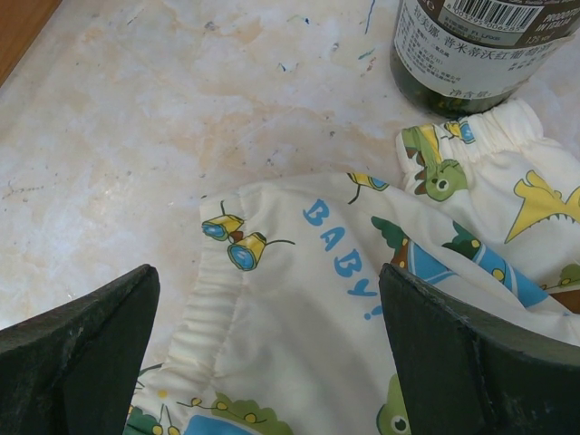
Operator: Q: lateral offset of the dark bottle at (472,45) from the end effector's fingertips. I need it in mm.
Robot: right 79 millimeters
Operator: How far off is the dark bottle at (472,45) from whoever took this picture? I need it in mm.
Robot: 151 millimeters
